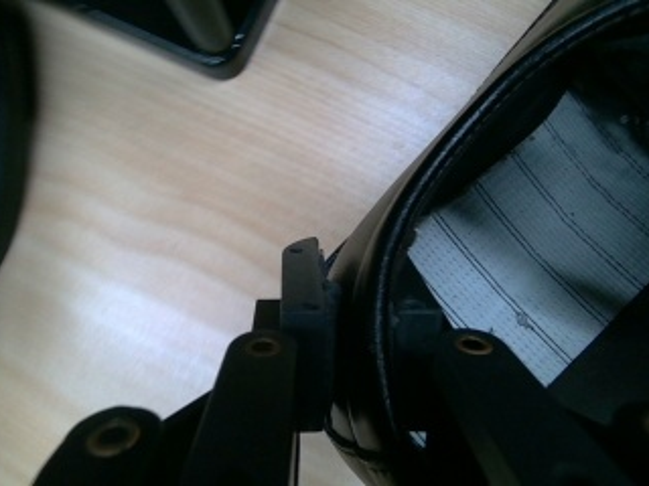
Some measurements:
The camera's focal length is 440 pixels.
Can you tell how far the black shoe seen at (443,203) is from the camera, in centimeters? 17.3 centimeters.
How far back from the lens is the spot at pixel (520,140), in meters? 0.170 meters.
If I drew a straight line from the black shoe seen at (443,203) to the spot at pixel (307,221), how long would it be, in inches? 2.1 inches.
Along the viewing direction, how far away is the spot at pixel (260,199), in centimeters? 18.2 centimeters.
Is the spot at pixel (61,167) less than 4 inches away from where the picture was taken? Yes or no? No.
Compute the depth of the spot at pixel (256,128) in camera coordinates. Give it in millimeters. 183 millimeters.
